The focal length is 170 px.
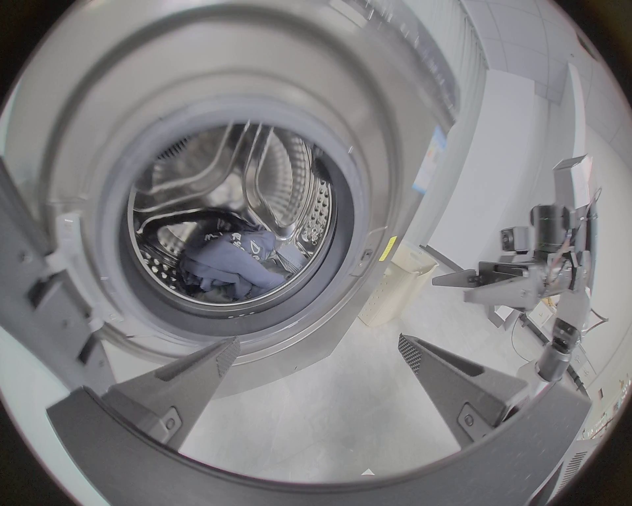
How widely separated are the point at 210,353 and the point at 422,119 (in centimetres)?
32.5

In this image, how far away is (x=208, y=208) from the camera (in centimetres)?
36.9

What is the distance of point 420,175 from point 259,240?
0.401 m

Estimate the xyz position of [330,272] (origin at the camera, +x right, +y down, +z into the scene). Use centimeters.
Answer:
(2.8, 3.4, 29.7)

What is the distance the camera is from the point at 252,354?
0.946ft

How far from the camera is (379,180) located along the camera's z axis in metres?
0.210

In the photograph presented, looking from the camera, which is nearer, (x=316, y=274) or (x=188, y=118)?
(x=188, y=118)

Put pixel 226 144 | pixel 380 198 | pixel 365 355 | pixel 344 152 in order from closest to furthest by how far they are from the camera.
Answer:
pixel 344 152 → pixel 380 198 → pixel 226 144 → pixel 365 355

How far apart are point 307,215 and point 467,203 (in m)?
2.290

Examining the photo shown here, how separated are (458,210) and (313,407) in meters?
2.501

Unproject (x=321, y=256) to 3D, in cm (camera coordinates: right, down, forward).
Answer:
(1.3, 0.6, 31.8)

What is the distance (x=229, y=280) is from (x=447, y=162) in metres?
2.013

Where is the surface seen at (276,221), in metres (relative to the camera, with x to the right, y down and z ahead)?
(-0.117, -0.097, 0.516)

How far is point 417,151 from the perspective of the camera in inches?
8.05

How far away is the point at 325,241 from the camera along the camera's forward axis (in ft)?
1.021

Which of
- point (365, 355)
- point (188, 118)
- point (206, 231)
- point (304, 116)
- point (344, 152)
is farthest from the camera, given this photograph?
point (365, 355)

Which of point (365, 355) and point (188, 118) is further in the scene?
point (365, 355)

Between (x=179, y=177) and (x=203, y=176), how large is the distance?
56 mm

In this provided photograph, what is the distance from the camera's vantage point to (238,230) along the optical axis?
45.4cm

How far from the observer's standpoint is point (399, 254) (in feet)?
3.074

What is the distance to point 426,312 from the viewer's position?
3.151 ft

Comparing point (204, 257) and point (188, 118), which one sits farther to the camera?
point (204, 257)

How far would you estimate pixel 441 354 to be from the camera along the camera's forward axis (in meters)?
0.063
